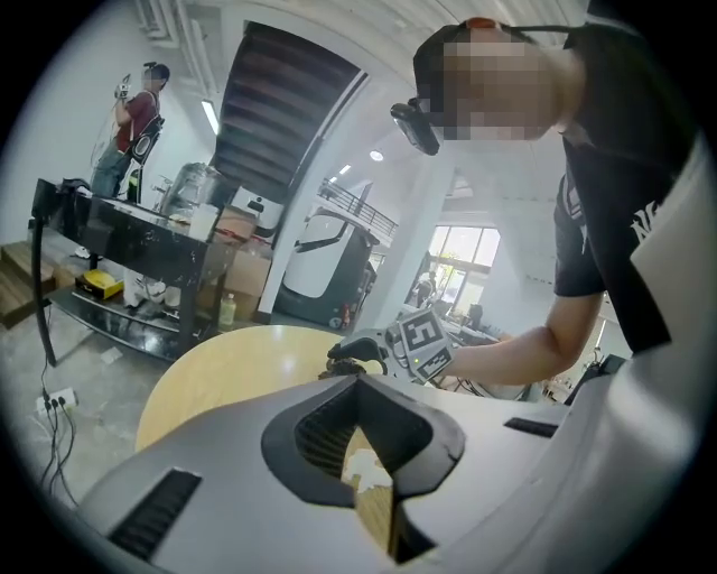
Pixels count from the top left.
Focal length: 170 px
measured depth of the spot at pixel (x=411, y=325)	0.25 meters
depth order the spot at pixel (x=320, y=167) vs the spot at pixel (x=387, y=275) - farther	the spot at pixel (x=387, y=275)
the spot at pixel (x=305, y=272) to the spot at pixel (x=411, y=325) dist	1.33 meters
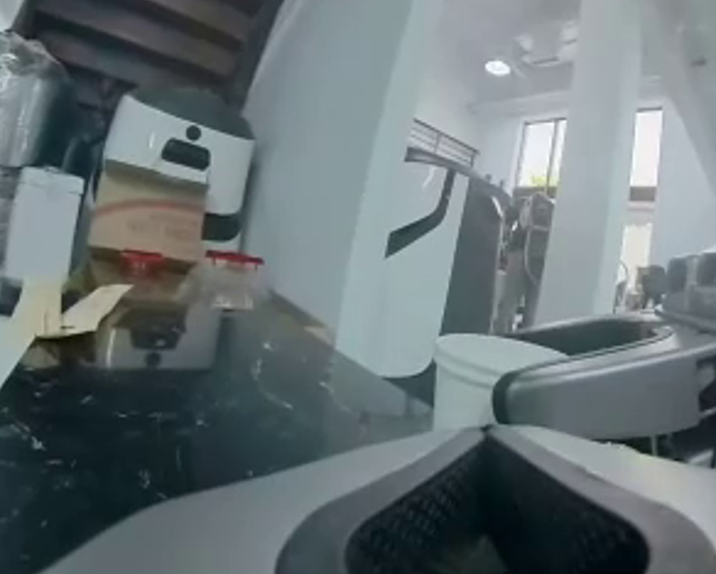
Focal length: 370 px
measured depth of the spot at pixel (x=356, y=160)	0.90 meters
depth order the spot at pixel (x=599, y=261) vs the spot at pixel (x=376, y=136) - farther	the spot at pixel (x=599, y=261)
the spot at pixel (x=376, y=136) to the spot at pixel (x=599, y=261) dist	0.90 meters
